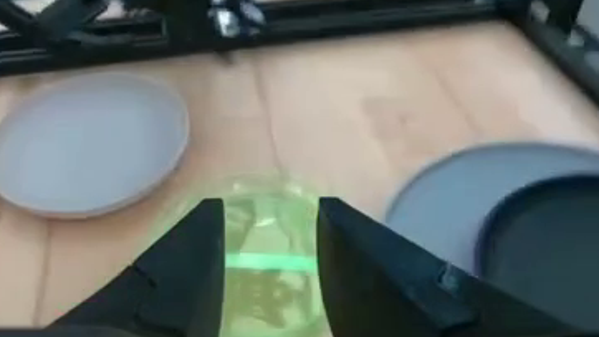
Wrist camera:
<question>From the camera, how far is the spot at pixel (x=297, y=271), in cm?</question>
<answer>39.2 cm</answer>
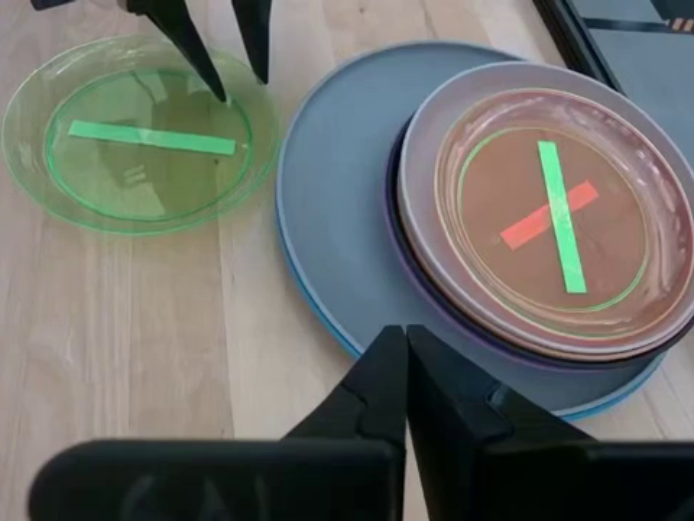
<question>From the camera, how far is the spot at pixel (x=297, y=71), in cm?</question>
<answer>34.5 cm</answer>
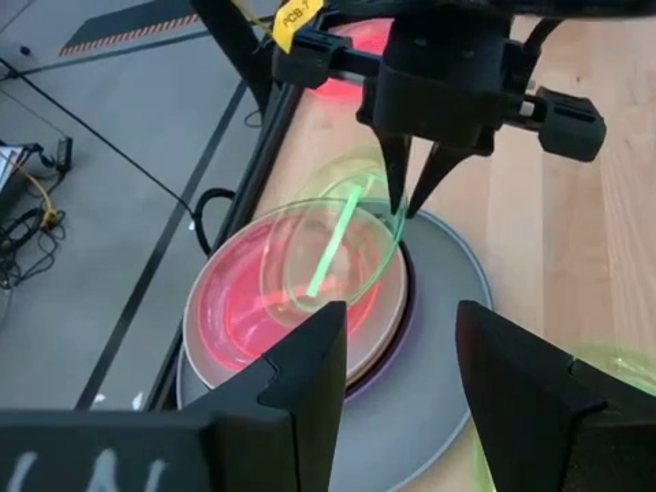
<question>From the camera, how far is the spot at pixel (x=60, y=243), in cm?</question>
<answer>229.1 cm</answer>
